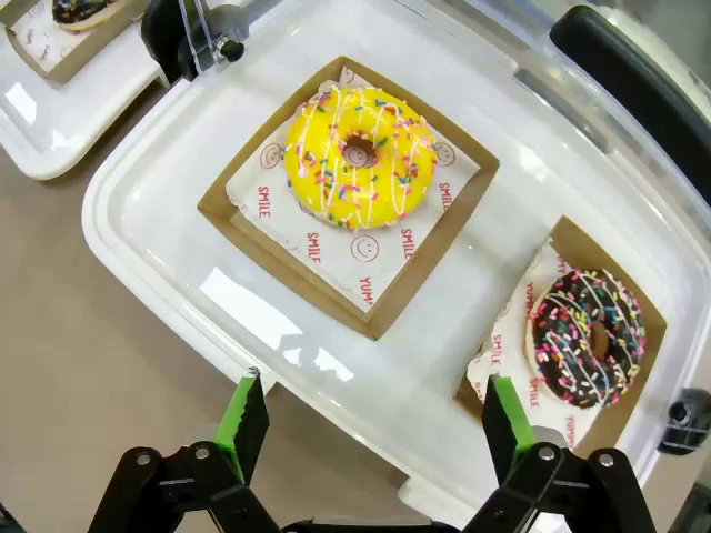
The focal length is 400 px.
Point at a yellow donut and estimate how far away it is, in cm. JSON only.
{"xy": [376, 194], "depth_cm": 22.9}
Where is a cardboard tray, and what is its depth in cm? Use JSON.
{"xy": [371, 322], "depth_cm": 23.8}
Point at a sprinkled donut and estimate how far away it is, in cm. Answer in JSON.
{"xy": [589, 313], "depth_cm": 22.8}
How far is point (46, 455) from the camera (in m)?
0.214
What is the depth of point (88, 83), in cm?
24.4
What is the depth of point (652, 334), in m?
0.247
